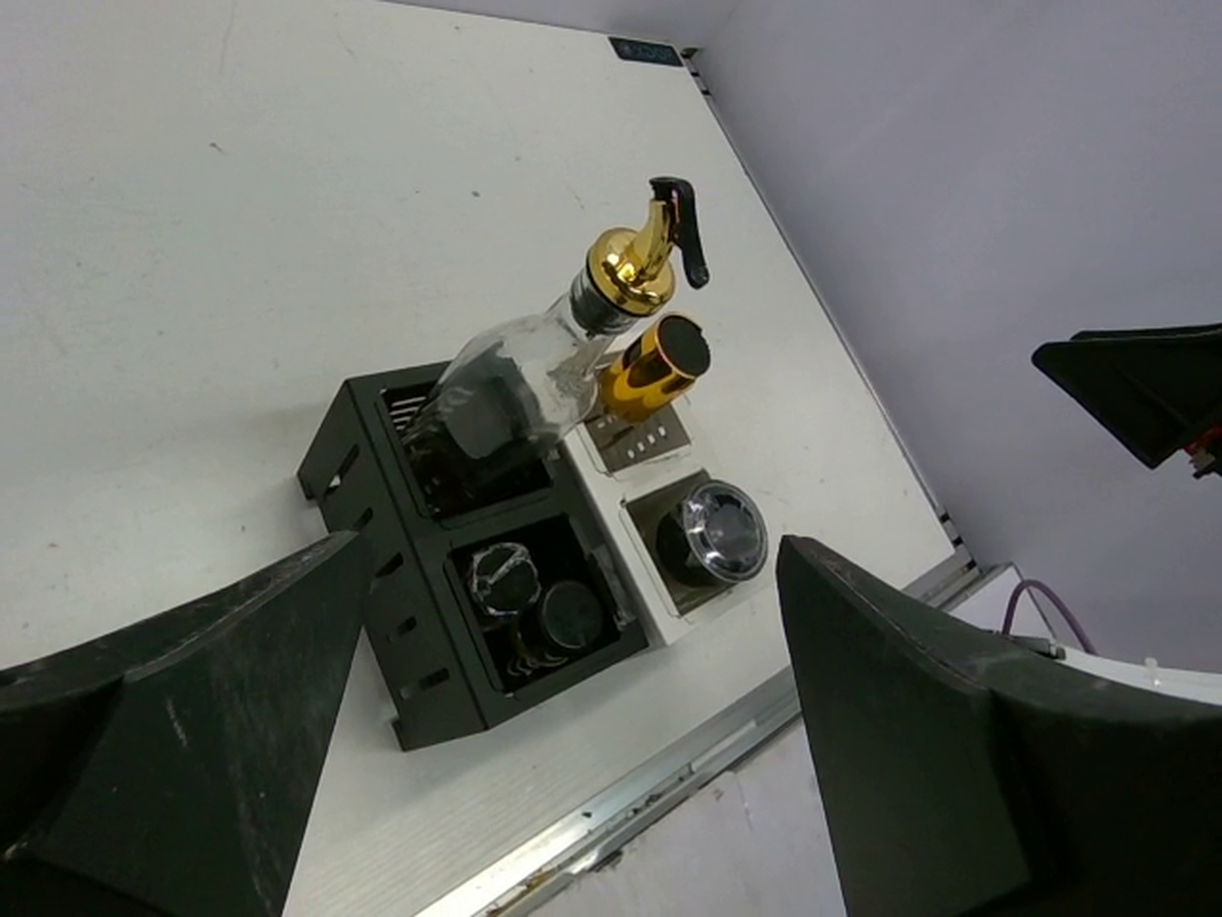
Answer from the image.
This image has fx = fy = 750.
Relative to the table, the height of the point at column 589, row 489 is 13.0 cm.
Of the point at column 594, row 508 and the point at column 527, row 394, the point at column 594, row 508 is lower.
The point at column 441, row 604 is 13.0 cm above the table.
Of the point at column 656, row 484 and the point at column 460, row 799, the point at column 656, row 484 is higher.
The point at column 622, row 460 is 13.0 cm above the table.
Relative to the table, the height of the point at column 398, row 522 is 12.7 cm.
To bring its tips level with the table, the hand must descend 34.9 cm.
